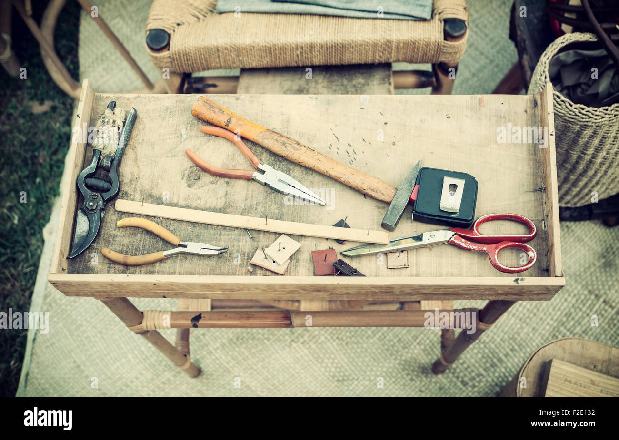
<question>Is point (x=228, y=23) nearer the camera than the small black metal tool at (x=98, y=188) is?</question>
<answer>no</answer>
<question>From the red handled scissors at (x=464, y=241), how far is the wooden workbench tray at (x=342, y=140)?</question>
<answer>198mm</answer>
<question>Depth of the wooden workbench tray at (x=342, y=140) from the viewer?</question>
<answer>774mm</answer>
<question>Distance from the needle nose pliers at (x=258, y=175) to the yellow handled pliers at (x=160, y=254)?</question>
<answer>149mm</answer>
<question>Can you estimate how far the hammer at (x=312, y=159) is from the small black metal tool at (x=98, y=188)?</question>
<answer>258mm</answer>
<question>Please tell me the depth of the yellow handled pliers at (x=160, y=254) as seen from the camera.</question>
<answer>706mm</answer>
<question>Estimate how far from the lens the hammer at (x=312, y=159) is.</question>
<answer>746mm</answer>
